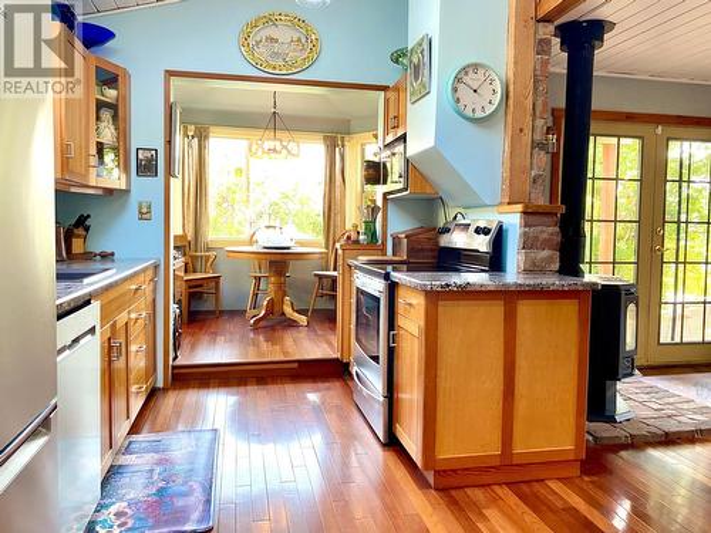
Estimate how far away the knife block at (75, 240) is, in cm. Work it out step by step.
Opposite edges: (73, 226), (73, 257)
Real size ≈ 19.3 cm
Size in the image = 257 − 226 = 31 px
Focal length ≈ 530 px
Distance = focal length × real size / size in the image = 530 × 19.3 / 31 = 330.0 cm
